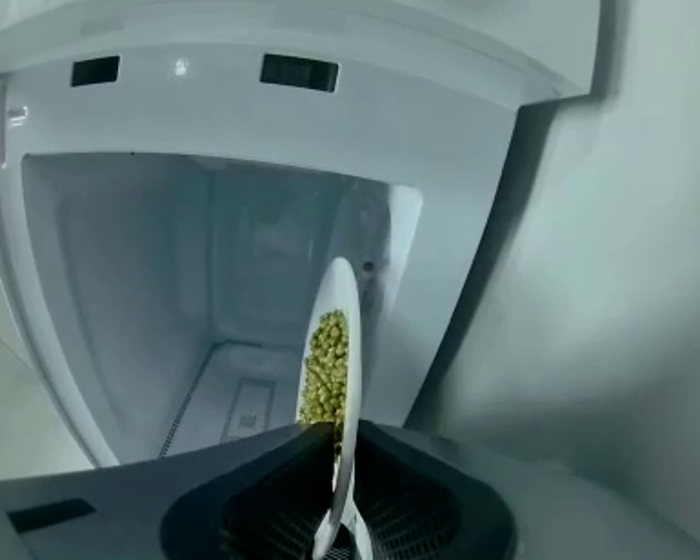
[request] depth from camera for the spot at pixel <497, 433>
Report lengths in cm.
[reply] About 10.1 cm.
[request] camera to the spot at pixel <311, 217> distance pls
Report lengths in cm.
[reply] Roughly 35.1 cm.
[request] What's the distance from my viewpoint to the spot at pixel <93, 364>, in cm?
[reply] That's 13.6 cm.
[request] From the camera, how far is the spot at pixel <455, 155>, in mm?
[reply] Depth: 93 mm.
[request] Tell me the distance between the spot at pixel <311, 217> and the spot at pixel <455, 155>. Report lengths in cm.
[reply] About 27.5 cm, straight-line.
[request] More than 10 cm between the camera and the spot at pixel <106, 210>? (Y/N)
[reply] Y
